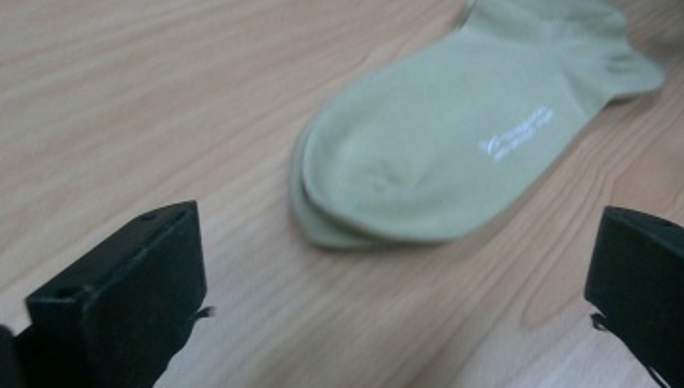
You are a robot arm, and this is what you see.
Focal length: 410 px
depth to the sock at pixel (458, 141): 0.168 metres
depth to the surface at (78, 71): 0.186 metres
depth to the surface at (29, 46): 0.193 metres
depth to the surface at (561, 198): 0.162 metres
